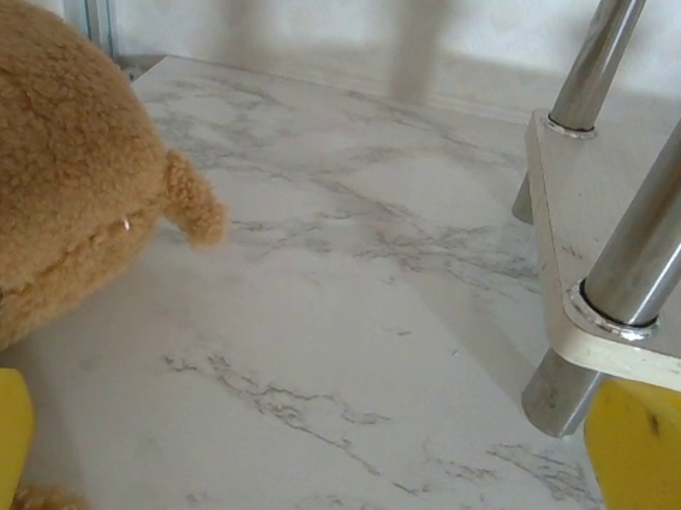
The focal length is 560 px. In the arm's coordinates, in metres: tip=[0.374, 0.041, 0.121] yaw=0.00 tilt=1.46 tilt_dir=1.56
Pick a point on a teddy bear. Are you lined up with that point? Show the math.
Teddy bear: pixel (9, 180)
Spot straight below the gripper: below the picture
Gap right in the picture: about -0.099 m
Gap up in the picture: about 0.095 m
Picture right, in the arm's axes = (cos(yaw), sin(yaw)) = (cos(0.00), sin(0.00)) = (1.000, 0.000)
Picture up, in the arm's axes = (-sin(yaw), cos(yaw)) = (0.000, 1.000)
Move = gap right * picture right + gap up * picture up = -0.099 * (1.000, 0.000) + 0.095 * (0.000, 1.000) = (-0.099, 0.095) m
Goal = tip + move = (0.374, 0.041) + (-0.099, 0.095) = (0.275, 0.136) m
Distance to move = sqrt((-0.099)^2 + 0.095^2) = 0.137 m
Lined up (within 0.02 m)? 0.137 >= 0.02, so no
